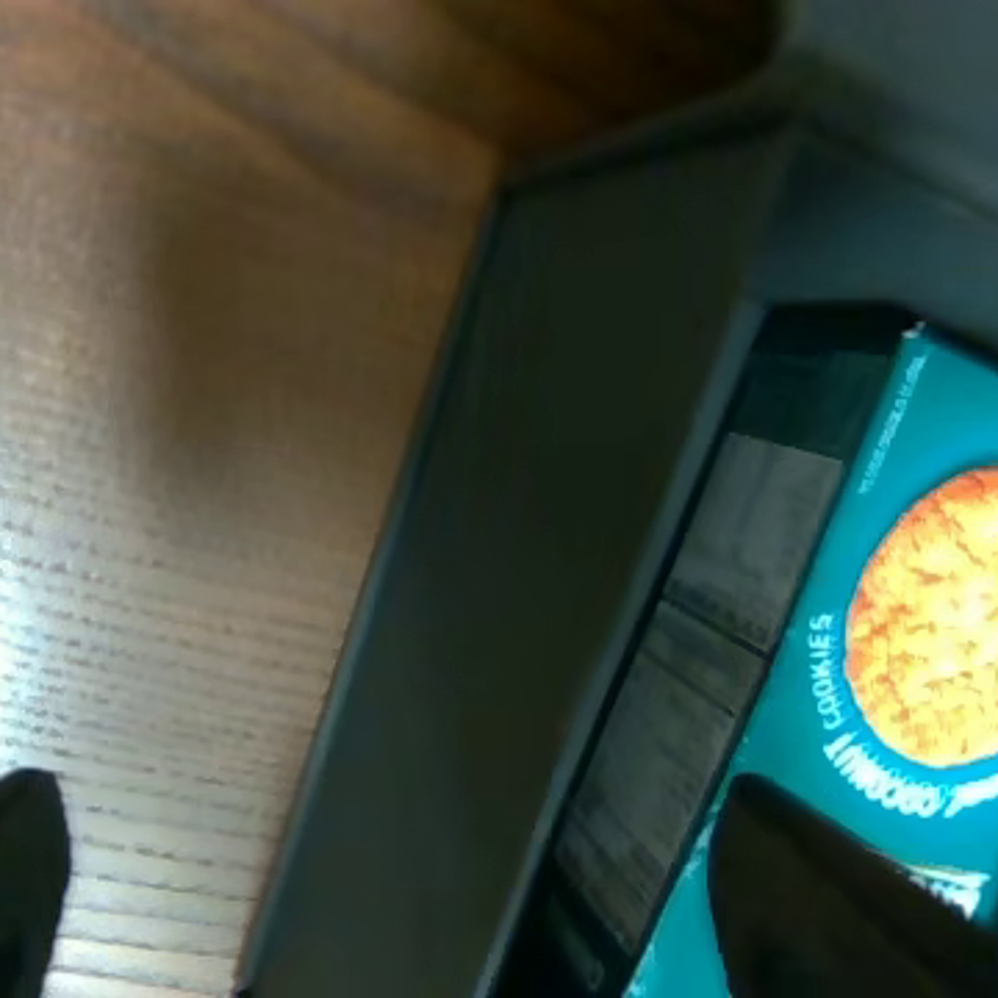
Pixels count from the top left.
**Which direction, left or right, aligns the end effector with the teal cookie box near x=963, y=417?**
right

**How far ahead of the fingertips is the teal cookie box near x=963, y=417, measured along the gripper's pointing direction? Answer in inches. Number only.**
3.1

